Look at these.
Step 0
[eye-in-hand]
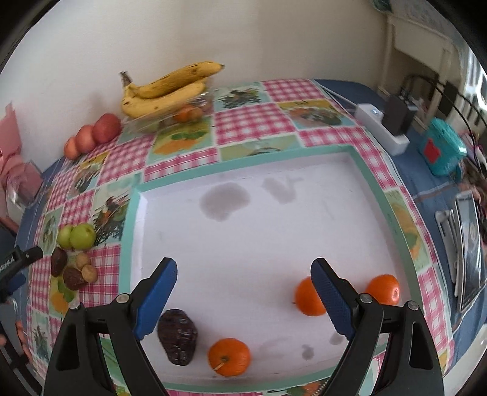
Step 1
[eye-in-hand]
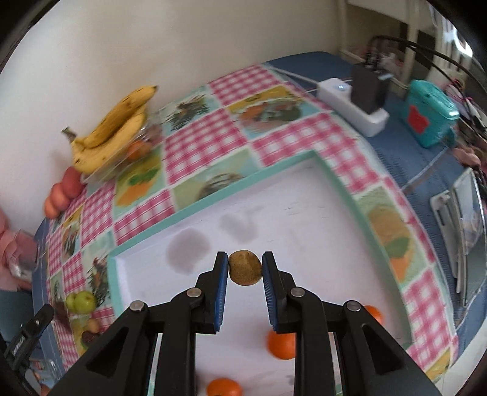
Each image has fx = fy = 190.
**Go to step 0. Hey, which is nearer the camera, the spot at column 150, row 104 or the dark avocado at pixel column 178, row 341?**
Should be the dark avocado at pixel column 178, row 341.

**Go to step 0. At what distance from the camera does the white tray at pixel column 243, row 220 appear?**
19.8 centimeters.

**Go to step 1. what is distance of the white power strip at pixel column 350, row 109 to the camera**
Close to 19.7 centimeters.

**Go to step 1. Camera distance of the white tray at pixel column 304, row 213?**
It's roughly 18.2 centimeters from the lens.

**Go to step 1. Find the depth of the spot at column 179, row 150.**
It's about 26.3 centimeters away.

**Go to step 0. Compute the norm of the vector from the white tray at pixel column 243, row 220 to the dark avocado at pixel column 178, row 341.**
13.7 centimeters or so.

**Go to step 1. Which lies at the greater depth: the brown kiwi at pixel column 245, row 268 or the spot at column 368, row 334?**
Looks like the brown kiwi at pixel column 245, row 268.

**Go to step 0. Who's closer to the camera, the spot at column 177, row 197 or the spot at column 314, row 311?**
That's the spot at column 314, row 311.

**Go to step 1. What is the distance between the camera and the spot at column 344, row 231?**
I'd say 16.4 centimeters.

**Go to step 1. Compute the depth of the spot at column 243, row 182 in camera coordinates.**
I'd say 18.4 centimeters.

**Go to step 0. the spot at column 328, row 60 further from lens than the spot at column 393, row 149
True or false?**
True

